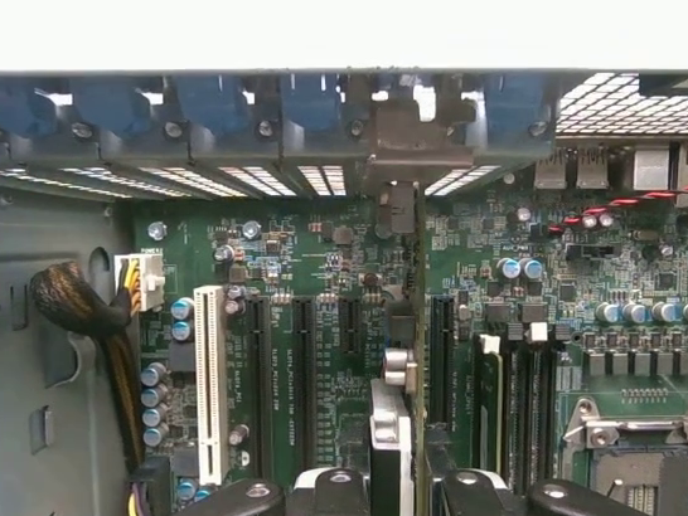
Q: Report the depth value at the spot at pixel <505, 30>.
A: about 2.8 in
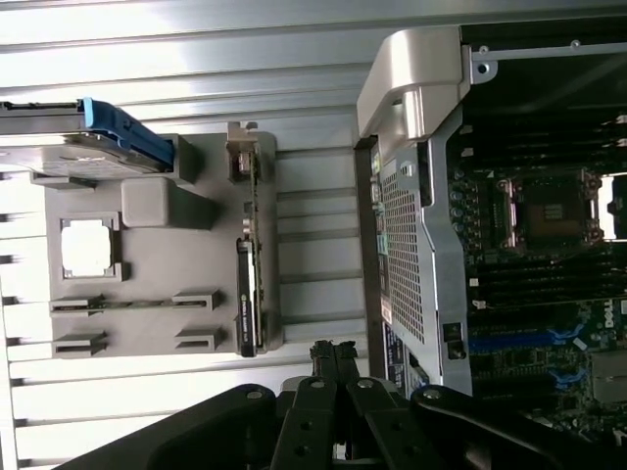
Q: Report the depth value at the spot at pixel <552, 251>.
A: about 14.0 in
